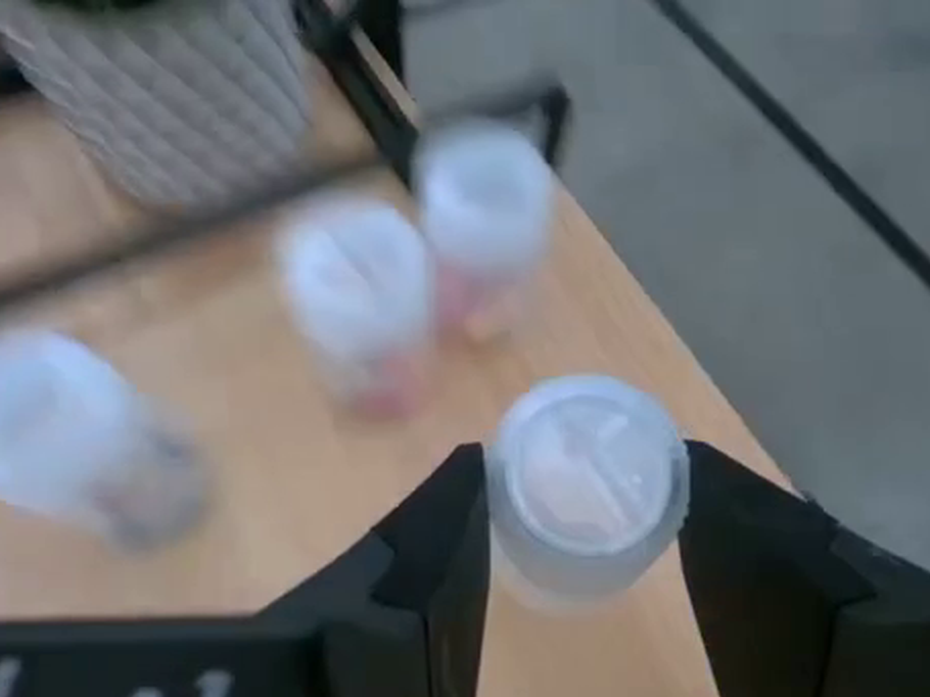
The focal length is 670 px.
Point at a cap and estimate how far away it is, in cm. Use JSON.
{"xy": [585, 579], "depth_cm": 11.1}
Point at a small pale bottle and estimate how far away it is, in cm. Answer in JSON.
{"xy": [585, 487], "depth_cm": 10.9}
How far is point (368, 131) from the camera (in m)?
0.427
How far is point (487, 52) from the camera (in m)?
1.587
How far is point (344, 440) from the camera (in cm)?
19.3
